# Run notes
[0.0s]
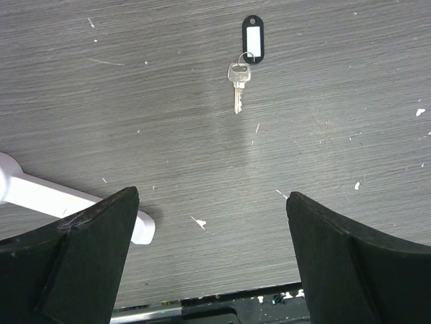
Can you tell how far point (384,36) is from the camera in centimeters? 27.6
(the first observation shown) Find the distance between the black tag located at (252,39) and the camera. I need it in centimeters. 27.2
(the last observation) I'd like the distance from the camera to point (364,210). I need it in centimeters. 31.4
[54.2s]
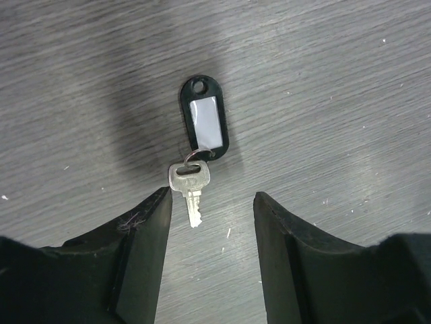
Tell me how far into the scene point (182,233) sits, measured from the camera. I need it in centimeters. 18.2
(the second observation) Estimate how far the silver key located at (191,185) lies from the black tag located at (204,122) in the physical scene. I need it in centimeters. 4.2
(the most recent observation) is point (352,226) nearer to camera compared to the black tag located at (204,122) no
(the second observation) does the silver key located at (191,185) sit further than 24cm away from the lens no
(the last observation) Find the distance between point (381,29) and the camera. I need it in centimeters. 14.3
